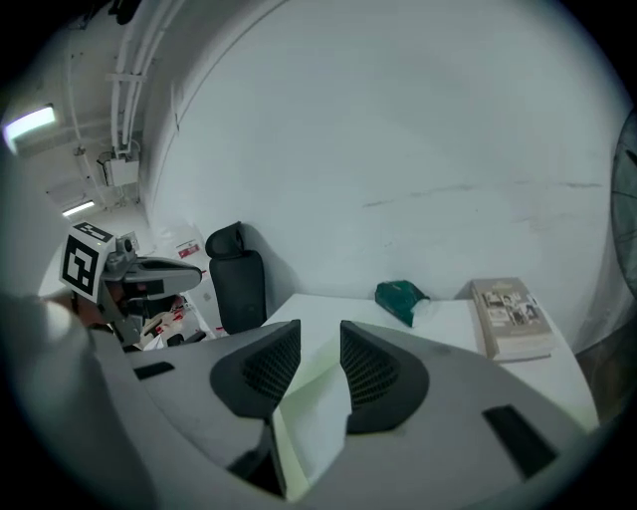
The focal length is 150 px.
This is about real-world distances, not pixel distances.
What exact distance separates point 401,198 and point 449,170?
159 mm

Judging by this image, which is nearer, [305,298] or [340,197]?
[340,197]

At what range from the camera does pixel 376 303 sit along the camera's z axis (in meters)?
0.483

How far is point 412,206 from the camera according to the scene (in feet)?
1.276

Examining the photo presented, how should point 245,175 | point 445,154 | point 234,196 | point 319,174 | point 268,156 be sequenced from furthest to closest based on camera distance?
point 234,196 → point 245,175 → point 268,156 → point 319,174 → point 445,154

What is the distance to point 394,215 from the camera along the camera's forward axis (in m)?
0.422

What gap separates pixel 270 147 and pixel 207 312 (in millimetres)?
1309

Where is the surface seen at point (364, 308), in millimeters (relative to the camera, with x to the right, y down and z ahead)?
(152, 192, 481)

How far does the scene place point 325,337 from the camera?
40.8cm

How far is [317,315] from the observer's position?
1.675ft

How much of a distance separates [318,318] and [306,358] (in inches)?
6.12

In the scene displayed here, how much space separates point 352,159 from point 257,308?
0.744 m

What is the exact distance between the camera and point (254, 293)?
676 mm

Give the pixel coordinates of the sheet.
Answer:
(314,423)

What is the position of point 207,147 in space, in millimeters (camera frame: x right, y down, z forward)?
(-679, -627, 673)

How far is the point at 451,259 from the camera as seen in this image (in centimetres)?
37.9

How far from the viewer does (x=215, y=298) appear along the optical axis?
1.113 meters

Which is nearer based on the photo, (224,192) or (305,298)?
(305,298)
